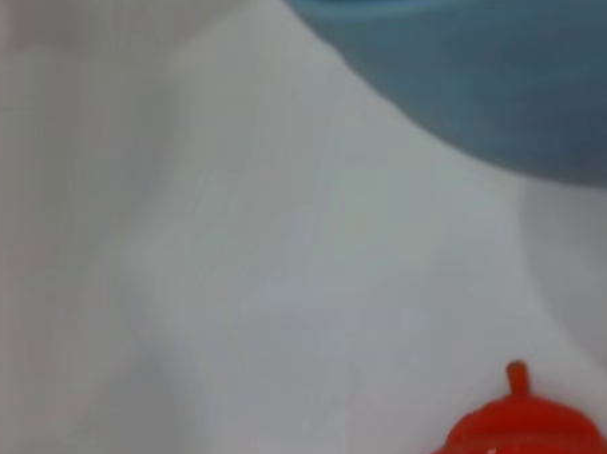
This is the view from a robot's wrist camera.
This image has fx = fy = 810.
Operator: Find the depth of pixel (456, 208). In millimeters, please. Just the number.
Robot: 263
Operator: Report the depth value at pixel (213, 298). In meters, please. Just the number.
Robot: 0.268
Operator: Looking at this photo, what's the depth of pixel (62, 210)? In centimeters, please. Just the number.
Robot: 30.5
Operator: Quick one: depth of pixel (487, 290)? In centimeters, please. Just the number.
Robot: 24.4
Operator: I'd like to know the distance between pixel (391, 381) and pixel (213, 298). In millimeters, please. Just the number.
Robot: 67
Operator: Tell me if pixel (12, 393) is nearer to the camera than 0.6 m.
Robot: Yes.
